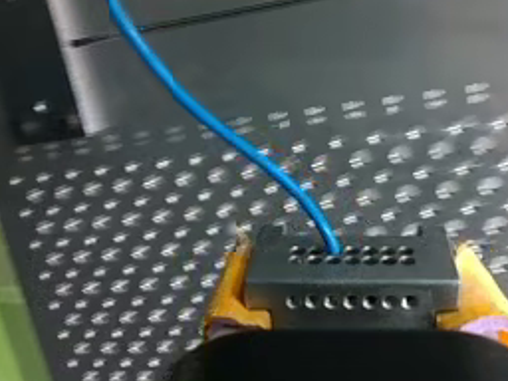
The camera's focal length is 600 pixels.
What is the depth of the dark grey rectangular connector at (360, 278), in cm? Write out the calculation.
True size ≈ 4.0 cm
Endpoints: (247, 277), (457, 279)
Size in pixels = √((457 - 247)² + (279 - 277)²) = 210 px
Distance from the camera = focal length × true size / size in pixels = 600 × 4.0 / 210 = 11.4 cm
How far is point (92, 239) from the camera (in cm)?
35.3
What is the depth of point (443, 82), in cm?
27.7
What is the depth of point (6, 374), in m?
0.398
